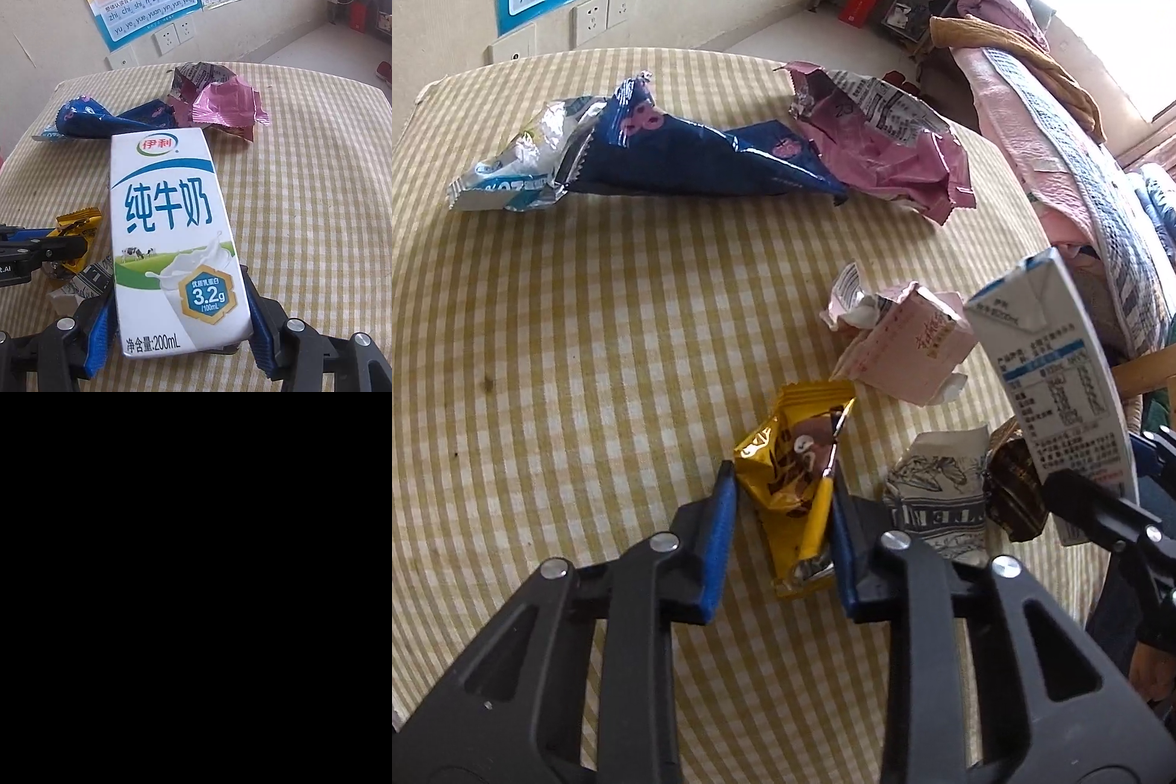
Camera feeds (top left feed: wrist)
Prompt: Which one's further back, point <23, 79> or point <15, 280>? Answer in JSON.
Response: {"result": "point <23, 79>"}

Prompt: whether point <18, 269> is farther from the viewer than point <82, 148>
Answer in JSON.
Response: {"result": false}

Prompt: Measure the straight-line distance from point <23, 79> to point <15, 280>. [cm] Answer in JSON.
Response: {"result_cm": 56.5}

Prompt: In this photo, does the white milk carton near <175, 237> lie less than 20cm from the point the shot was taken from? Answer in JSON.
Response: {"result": true}

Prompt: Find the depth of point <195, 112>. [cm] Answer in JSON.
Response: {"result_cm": 18.5}

